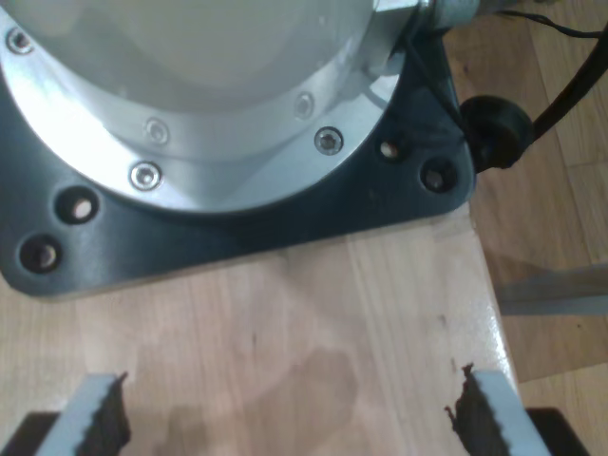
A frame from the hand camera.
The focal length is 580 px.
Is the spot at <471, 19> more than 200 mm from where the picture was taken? No
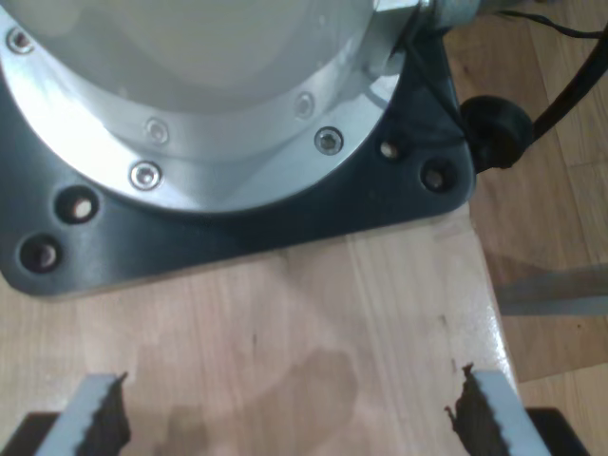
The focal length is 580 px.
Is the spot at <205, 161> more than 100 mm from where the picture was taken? Yes
